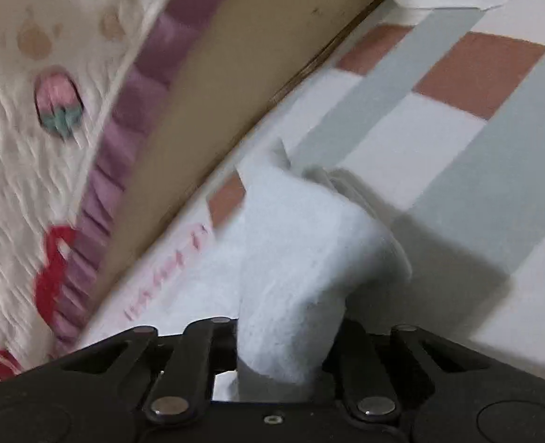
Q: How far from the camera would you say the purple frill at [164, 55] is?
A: 29.9cm.
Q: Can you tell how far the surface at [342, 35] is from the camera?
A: 33.2cm.
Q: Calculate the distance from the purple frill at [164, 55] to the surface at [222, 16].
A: 6.9cm.
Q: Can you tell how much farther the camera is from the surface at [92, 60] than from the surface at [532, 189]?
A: 17.9cm.
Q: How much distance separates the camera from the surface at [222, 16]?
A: 29.8cm.
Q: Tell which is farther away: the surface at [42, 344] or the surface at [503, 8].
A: The surface at [42, 344].
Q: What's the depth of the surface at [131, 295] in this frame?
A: 36.7cm.
